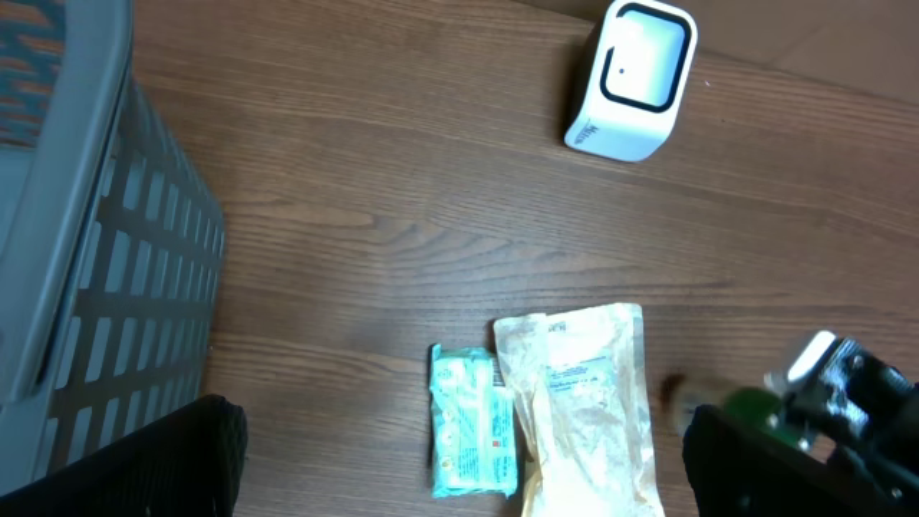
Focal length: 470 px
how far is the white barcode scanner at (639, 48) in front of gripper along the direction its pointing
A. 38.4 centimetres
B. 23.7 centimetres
A
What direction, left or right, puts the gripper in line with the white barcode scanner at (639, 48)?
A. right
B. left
A
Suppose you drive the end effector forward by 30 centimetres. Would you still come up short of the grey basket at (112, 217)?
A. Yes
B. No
B
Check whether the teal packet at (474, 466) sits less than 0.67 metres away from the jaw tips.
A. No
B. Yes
B
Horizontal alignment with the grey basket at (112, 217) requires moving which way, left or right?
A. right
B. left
B
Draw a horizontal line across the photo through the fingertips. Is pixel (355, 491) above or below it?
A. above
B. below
B
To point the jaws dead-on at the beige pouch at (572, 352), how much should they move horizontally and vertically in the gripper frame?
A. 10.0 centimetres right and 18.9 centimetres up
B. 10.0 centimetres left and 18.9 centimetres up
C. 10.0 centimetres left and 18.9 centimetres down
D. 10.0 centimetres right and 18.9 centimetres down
D
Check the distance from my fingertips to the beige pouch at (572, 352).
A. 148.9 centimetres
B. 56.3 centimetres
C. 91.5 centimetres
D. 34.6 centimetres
D
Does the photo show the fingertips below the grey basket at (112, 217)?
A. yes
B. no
A
